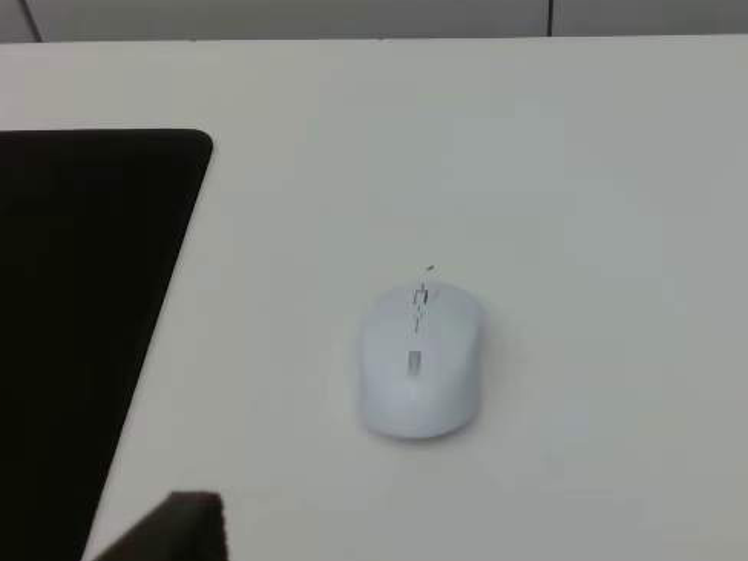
Input: In which direction and by how much should the end effector translate sideways to align with the mouse located at (419, 359)?
Output: left: 1.7 cm
Input: What is the projected distance from the fingertips to the mouse located at (419, 359) along the approach direction?
Output: approx. 28.5 cm
